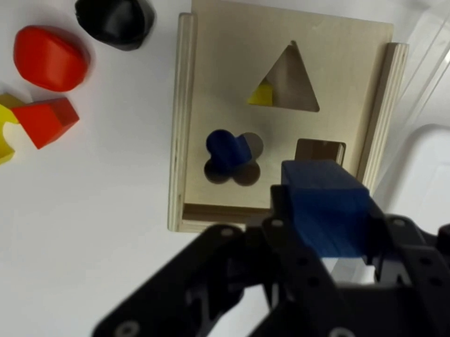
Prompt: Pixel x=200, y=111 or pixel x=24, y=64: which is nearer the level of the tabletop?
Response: pixel x=24, y=64

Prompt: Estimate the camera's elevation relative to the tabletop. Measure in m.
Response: 0.355 meters

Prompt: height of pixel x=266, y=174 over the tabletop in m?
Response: 0.128 meters

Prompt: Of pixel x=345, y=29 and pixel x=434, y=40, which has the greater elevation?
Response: pixel x=345, y=29

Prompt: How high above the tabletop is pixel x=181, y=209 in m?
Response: 0.137 meters

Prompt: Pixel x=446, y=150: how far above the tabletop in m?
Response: 0.127 meters

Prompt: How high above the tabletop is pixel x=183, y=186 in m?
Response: 0.137 meters

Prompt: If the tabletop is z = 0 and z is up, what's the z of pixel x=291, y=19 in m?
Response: 0.129 meters

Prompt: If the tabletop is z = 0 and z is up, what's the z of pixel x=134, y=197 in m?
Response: 0.000 meters

